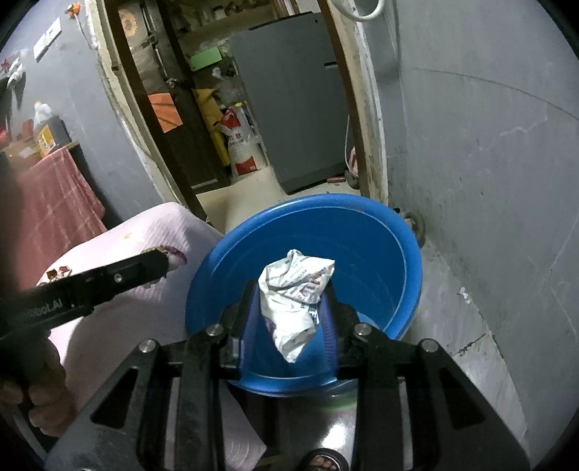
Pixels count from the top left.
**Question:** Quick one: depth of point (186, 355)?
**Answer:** 0.064 metres

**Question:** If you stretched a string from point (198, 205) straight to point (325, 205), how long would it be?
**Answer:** 0.673 metres

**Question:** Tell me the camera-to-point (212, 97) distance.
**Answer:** 1.256 metres

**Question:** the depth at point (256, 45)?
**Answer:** 0.677 metres

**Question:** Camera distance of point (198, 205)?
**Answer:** 0.845 metres

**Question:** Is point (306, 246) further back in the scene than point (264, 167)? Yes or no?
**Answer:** no

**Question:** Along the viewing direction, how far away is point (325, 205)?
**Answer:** 0.321 metres

